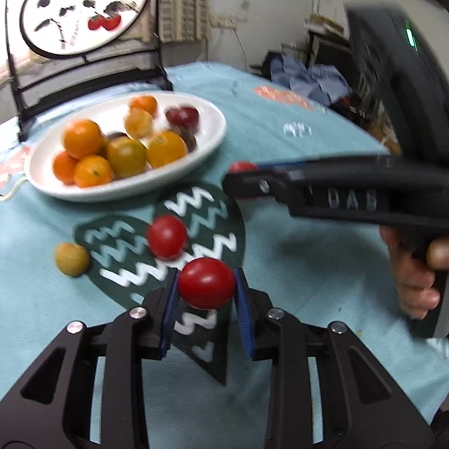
Operator: Would the red tomato go between two walls 70 millimeters apart?
Robot: yes
Operator: Please estimate how far the small yellow fruit at column 71, row 260 lies from the red tomato at column 206, row 283. [millimetres]
Robot: 101 millimeters
Operator: Tell me the distance from the viewpoint to the white oval plate. [millimetres]
Robot: 266 millimeters
Operator: distance from camera to the small yellow fruit? [millimetres]
Robot: 129 millimeters
